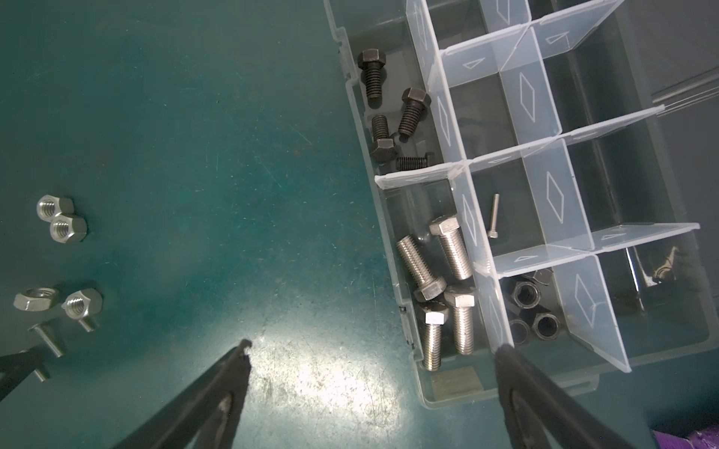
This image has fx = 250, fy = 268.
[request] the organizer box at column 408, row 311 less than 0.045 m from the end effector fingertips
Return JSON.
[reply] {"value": false}
